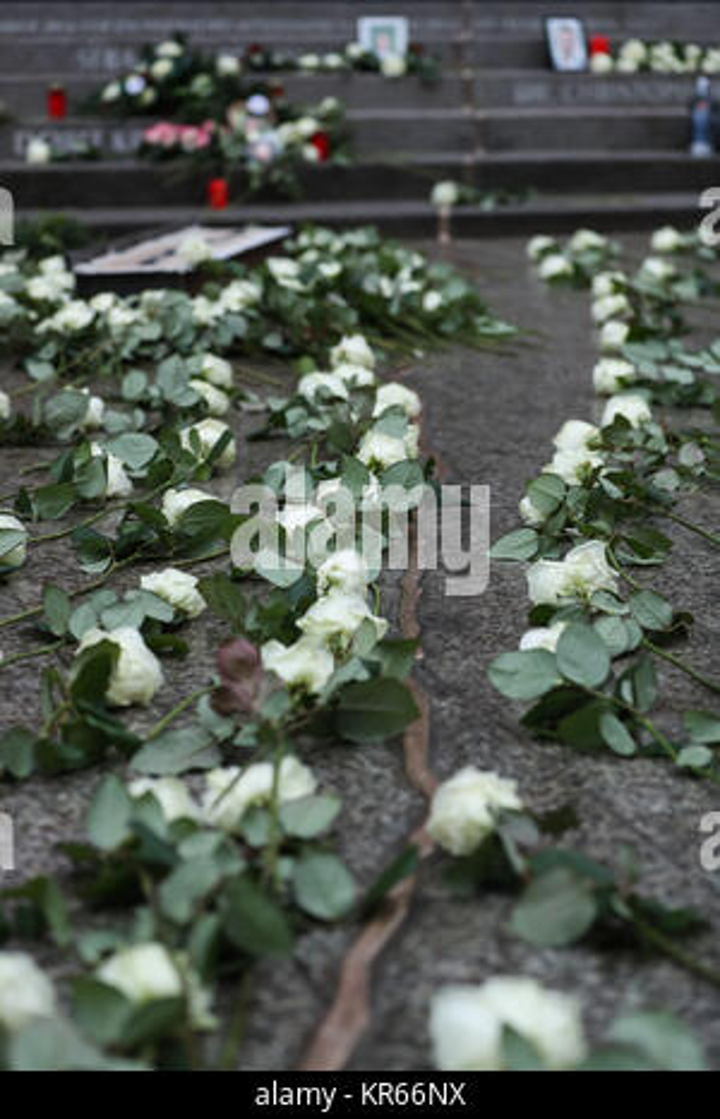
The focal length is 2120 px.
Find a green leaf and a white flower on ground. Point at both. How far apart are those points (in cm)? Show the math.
Green leaf: pixel (661, 1040), depth ≈ 123.9 cm
White flower on ground: pixel (498, 1012), depth ≈ 123.3 cm
Gap across the image ≈ 9.7 cm
Depth gap = 123.9 − 123.3 = 0.6 cm
Total distance = √(gap across the image² + depth gap²) = √(9.7² + 0.6²) = 9.7 cm
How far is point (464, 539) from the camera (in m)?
1.776
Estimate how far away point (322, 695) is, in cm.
143.5
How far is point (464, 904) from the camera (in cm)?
134.9
